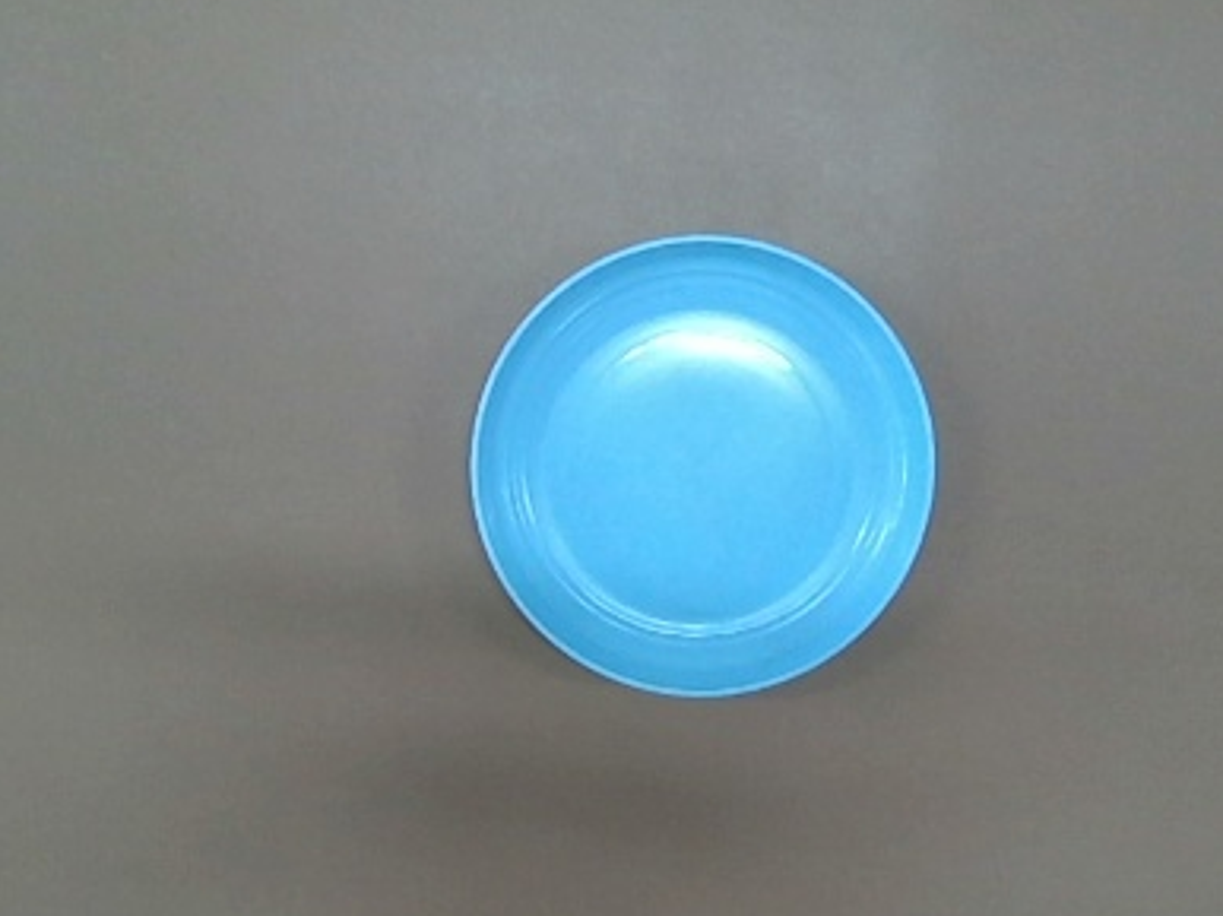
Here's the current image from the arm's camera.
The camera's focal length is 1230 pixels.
Determine whether the blue plate is wider than 28 centimeters. Write 1 for yes and 0 for no.
0
Where along the depth axis is the blue plate, counting from the camera, in centimeters? Round it. Tell me briefly.
Somewhere near 54 centimeters.
